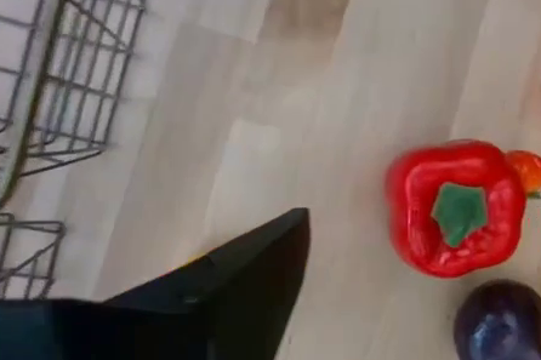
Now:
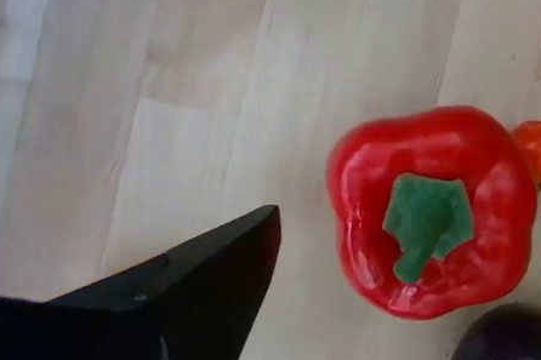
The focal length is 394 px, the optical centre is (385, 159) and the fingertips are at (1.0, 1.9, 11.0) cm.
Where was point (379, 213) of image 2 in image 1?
[429, 206]
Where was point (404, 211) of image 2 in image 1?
[445, 205]
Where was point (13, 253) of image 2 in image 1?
[131, 230]
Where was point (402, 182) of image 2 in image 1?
[445, 187]
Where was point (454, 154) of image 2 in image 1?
[478, 171]
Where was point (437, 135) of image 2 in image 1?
[468, 159]
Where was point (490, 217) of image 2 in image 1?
[498, 212]
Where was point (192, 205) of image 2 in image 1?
[270, 198]
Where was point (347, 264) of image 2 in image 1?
[400, 239]
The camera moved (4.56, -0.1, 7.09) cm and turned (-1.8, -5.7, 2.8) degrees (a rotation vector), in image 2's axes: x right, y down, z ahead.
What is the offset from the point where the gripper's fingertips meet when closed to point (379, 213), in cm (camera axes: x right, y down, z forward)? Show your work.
Same point in image 1: (429, 206)
Lens distortion: small
With the camera's turn undone = (429, 206) rotated by (1.8, 5.7, -2.8) degrees = (471, 191)
Shift in x = 471 − 379 = 92 px
Pixels from centre = 471 − 385 = 86 px
Depth = (focal length × move right − pixels from centre × move ahead) ÷ shift = (394 × 4.56 − 86 × 7.09) ÷ 92 = (1796.64 − 609.74) ÷ 92 = 1186.9 ÷ 92 = 12.9 cm
Right of the camera = (x − centre x) × depth ÷ focal length = (379 − 385) × 12.9 ÷ 394 = -0.2 cm
Down from the camera = (y − centre y) × depth ÷ focal length = (213 − 159) × 12.9 ÷ 394 = 1.8 cm
From the fingertips = (right, down, depth) − fingertips = (-0.2, 1.8, 12.9) − (1.0, 1.9, 11.0) = (-1.2, -0.1, 1.9) cm
Between the fingers? no
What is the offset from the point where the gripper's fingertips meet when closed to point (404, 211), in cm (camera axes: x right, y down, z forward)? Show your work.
Same point in image 1: (445, 205)
Lens distortion: small
With the camera's turn undone = (445, 205) rotated by (1.8, 5.7, -2.8) degrees = (488, 189)
Shift in x = 488 − 404 = 84 px
Pixels from centre = 488 − 385 = 103 px
Depth = (focal length × move right − pixels from centre × move ahead) ÷ shift = (394 × 4.56 − 103 × 7.09) ÷ 84 = (1796.64 − 730.27) ÷ 84 = 1066.37 ÷ 84 = 12.7 cm
Right of the camera = (x − centre x) × depth ÷ focal length = (404 − 385) × 12.7 ÷ 394 = 0.6 cm
Down from the camera = (y − centre y) × depth ÷ focal length = (211 − 159) × 12.7 ÷ 394 = 1.7 cm
From the fingertips = (right, down, depth) − fingertips = (0.6, 1.7, 12.7) − (1.0, 1.9, 11.0) = (-0.4, -0.2, 1.7) cm
Between the fingers? no
